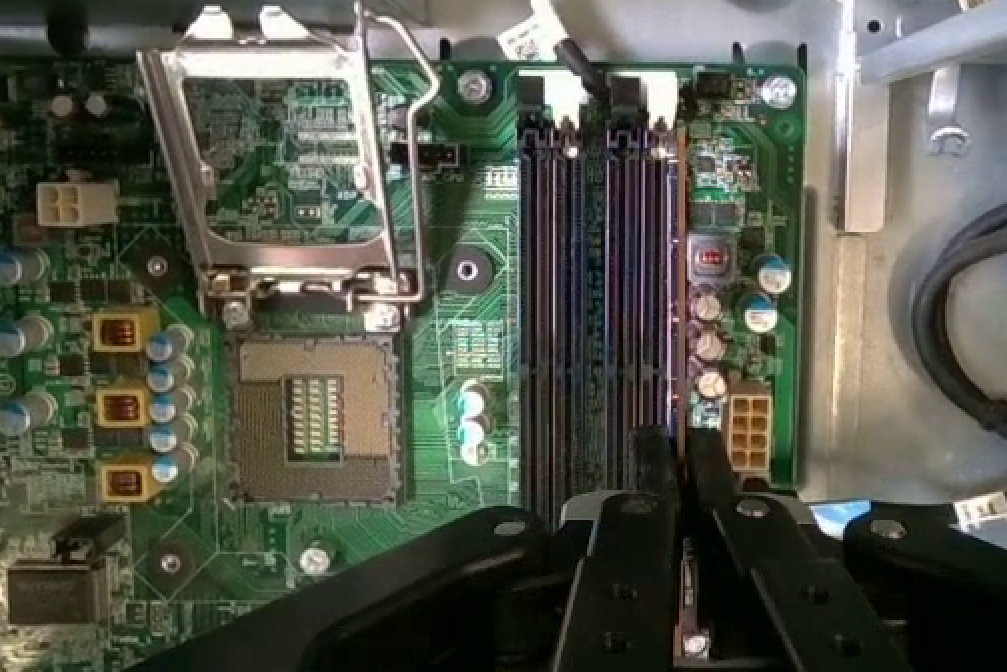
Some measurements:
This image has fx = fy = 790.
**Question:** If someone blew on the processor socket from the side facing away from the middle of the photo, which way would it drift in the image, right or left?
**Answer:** right

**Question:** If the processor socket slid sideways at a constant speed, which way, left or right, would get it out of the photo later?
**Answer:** right

